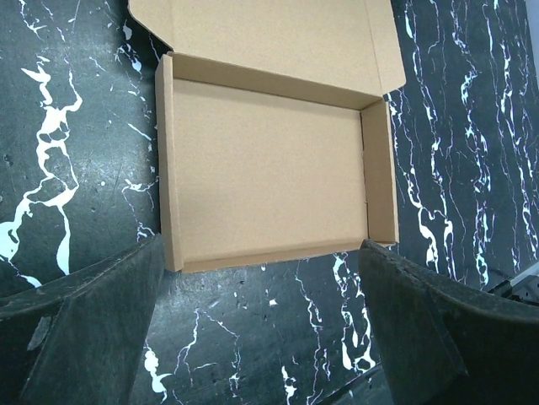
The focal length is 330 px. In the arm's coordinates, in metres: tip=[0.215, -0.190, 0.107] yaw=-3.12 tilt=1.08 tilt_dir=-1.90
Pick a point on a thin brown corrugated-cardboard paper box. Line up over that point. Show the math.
Thin brown corrugated-cardboard paper box: at (278, 172)
Where the gripper would land: (189, 243)
Offset right in the picture ≈ 0.072 m
Offset up in the picture ≈ 0.056 m
Picture right, in the arm's axes = (cos(yaw), sin(yaw)) = (cos(-3.12), sin(-3.12)) = (-1.000, -0.022)
Picture up, in the arm's axes = (-sin(yaw), cos(yaw)) = (0.022, -1.000)
Move = offset right × picture right + offset up × picture up = 0.072 × (-1.000, -0.022) + 0.056 × (0.022, -1.000) = (-0.071, -0.058) m
New position = tip + move = (0.215, -0.190) + (-0.071, -0.058) = (0.144, -0.248) m
Distance to move = √((-0.071)² + (-0.058)²) = 0.092 m
Lined up before moving (within 0.02 m)? 0.092 ≥ 0.02, so no
